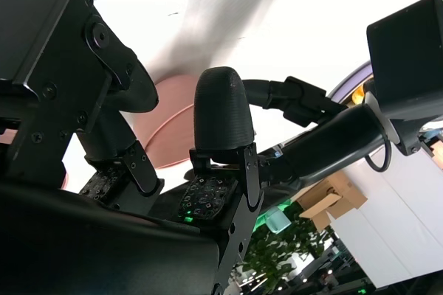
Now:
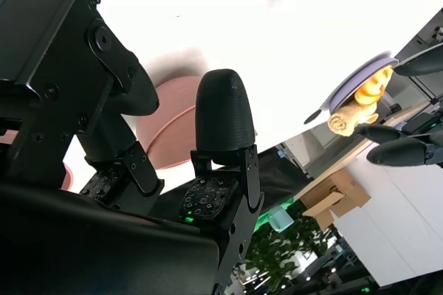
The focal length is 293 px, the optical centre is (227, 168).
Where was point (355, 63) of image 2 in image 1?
[353, 65]
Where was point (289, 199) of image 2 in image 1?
[286, 200]
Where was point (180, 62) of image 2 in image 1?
[178, 60]
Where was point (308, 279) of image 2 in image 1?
[304, 280]
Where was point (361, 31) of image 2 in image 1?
[359, 32]
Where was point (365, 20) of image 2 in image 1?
[363, 21]
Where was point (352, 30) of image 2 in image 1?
[350, 31]
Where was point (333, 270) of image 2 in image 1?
[329, 271]
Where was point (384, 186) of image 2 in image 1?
[380, 187]
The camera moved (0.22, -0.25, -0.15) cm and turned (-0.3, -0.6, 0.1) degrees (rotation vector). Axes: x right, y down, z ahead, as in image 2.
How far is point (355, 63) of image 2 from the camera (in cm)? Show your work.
Match in image 1: (353, 65)
Lens distortion: small
With the camera's turn undone = (353, 65) rotated by (0.3, 0.6, -0.1) degrees = (357, 63)
Disparity in x = 357 − 355 = 2 px, too small to triangulate
Estimated depth ≈ 58.7 cm
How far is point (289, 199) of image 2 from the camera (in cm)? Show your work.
Match in image 1: (286, 200)
Lens distortion: small
With the camera's turn undone = (286, 200) rotated by (0.3, 0.6, -0.1) degrees = (289, 198)
Disparity in y = 198 − 199 = -1 px, too small to triangulate
Estimated depth ≈ 112.4 cm
